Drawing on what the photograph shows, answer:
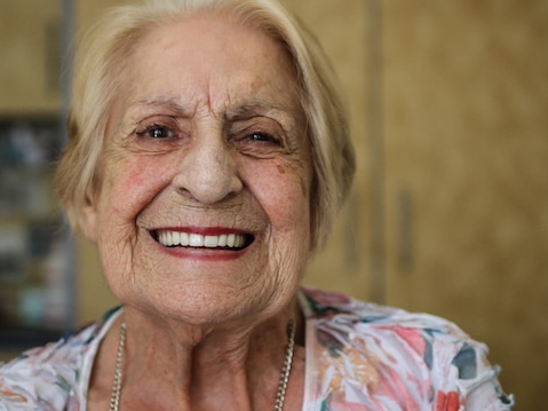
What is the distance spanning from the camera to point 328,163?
1.10 metres

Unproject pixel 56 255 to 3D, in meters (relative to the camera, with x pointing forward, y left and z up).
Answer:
(3.13, 0.90, -0.21)

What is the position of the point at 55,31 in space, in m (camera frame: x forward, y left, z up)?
(2.87, 0.82, 0.65)

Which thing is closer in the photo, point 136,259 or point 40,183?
point 136,259

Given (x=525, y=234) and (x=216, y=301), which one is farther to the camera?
(x=525, y=234)

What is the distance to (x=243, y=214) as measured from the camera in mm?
999

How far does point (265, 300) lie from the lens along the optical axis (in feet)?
3.32

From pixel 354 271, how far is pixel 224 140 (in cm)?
177

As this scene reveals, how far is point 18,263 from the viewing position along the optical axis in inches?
125

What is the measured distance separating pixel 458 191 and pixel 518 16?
2.15 ft

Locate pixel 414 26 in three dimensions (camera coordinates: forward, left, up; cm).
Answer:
(272, -49, 63)

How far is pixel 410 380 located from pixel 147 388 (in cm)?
37

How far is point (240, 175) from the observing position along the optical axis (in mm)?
1005

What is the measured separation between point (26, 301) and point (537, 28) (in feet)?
7.18

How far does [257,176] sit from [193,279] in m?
0.16

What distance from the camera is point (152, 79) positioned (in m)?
1.02

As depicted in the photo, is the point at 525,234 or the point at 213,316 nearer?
the point at 213,316

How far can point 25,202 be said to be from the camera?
3211mm

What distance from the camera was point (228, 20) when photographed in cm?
105

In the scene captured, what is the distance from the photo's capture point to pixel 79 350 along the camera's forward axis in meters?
1.13

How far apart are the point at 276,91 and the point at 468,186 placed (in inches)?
71.6
